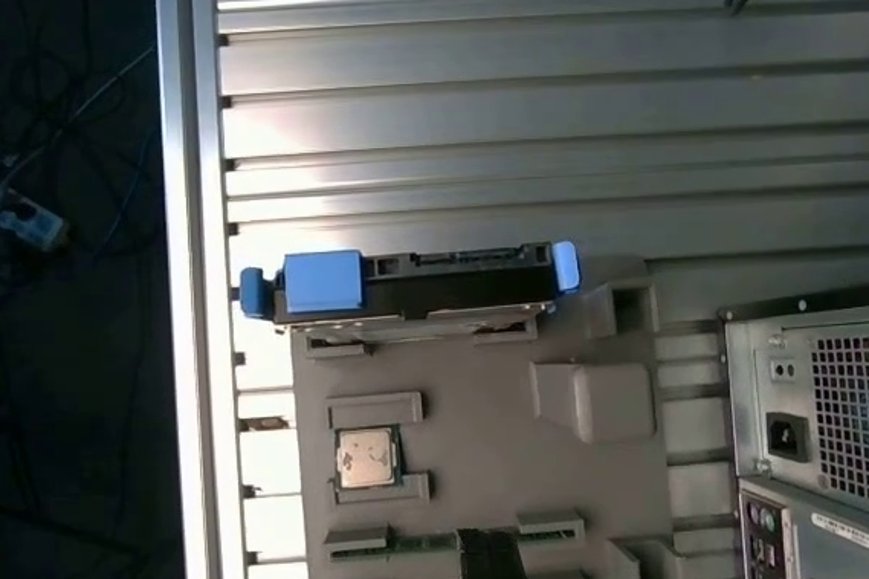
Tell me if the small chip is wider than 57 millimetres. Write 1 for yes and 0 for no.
0
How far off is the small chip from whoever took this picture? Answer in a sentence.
It's about 348 millimetres away.
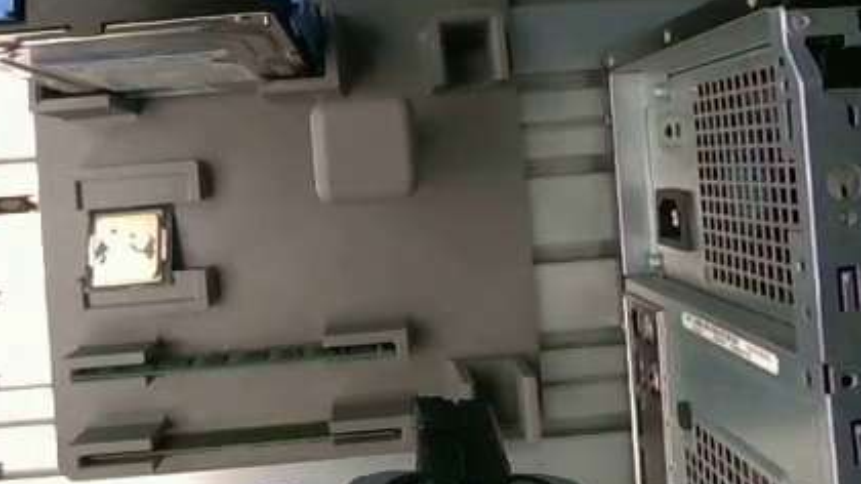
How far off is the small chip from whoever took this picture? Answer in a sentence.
It's about 353 millimetres away.
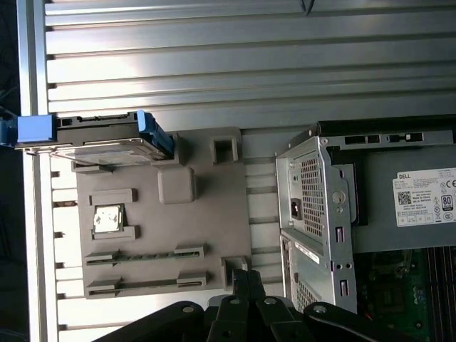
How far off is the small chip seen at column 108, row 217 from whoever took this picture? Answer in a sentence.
It's about 353 millimetres away.
